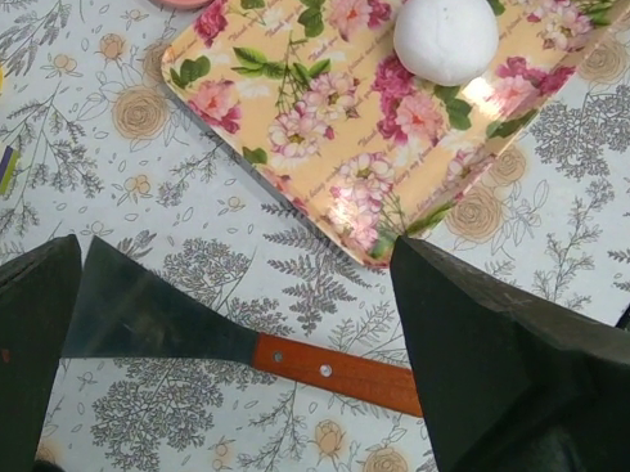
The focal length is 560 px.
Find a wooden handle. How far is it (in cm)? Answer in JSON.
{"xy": [379, 382], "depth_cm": 33.3}
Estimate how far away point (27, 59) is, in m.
0.403
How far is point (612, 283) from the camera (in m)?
0.356
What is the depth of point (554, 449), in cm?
7.3
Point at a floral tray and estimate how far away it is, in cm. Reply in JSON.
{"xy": [372, 143], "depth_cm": 37.7}
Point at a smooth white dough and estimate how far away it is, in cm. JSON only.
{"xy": [448, 27], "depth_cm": 35.1}
